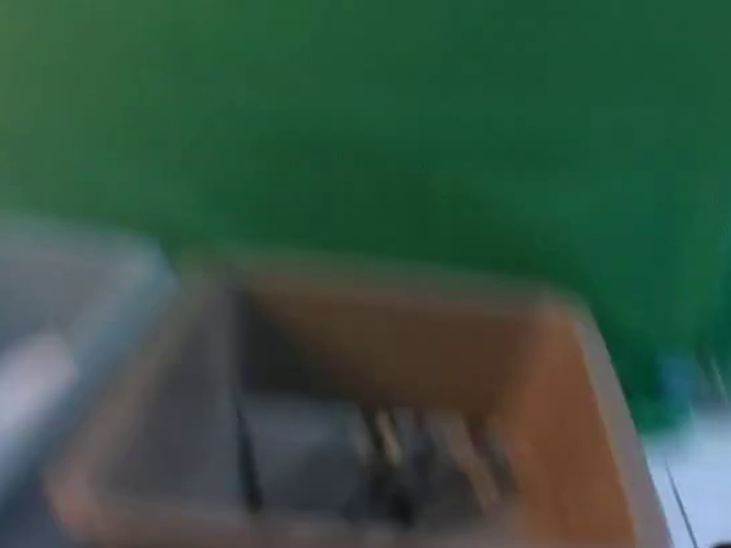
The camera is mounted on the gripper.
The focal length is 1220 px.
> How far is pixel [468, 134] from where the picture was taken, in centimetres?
67.2 cm.
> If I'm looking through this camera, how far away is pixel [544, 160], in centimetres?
67.3 cm.
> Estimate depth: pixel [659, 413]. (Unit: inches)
28.2 in.
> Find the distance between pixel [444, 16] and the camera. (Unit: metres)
0.655 m.
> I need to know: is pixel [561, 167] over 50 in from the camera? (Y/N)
N.
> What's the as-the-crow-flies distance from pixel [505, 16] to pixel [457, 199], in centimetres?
10.3 cm.
